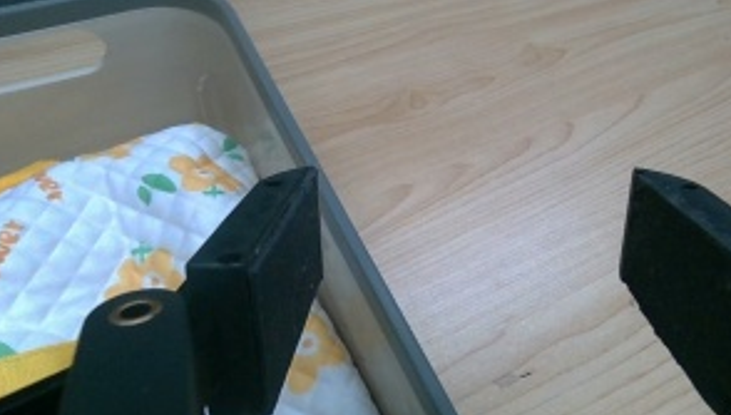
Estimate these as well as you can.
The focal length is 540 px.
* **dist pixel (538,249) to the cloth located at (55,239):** 212 mm
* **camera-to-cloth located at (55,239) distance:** 212 mm
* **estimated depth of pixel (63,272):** 210 mm
